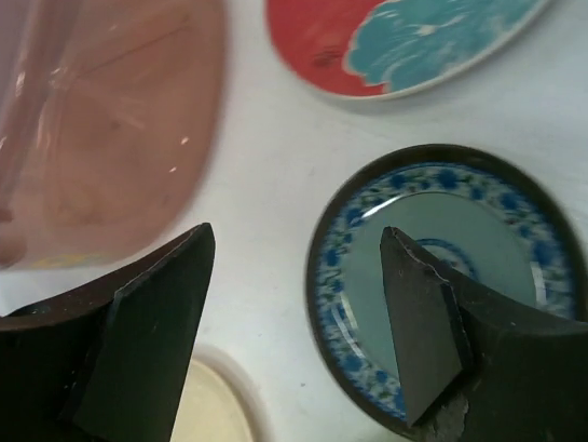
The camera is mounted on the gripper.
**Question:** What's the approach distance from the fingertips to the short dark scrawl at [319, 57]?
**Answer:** Looks like 6.6 in.

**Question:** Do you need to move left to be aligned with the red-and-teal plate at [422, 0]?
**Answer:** no

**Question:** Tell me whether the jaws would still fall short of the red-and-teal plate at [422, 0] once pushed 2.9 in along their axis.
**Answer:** yes

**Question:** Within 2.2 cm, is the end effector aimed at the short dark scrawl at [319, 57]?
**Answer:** no

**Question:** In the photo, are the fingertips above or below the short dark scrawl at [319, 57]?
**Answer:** In the photo, the fingertips are below the short dark scrawl at [319, 57].

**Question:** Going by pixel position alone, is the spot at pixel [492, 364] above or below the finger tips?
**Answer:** The spot at pixel [492, 364] appears below the finger tips in the picture.

